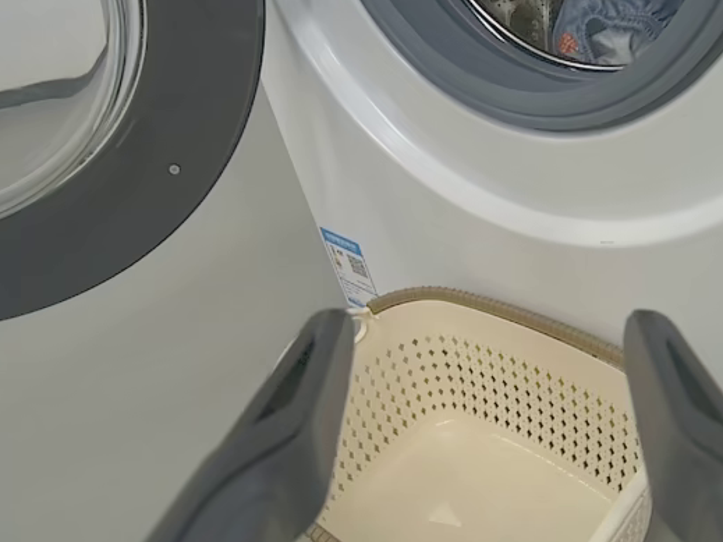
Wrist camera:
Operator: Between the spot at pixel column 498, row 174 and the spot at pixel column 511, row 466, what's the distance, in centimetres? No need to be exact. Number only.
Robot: 25
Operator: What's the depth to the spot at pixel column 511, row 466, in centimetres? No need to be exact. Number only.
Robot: 57
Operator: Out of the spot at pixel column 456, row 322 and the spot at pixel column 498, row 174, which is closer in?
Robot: spot at pixel column 498, row 174
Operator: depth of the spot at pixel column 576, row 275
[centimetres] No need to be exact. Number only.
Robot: 45
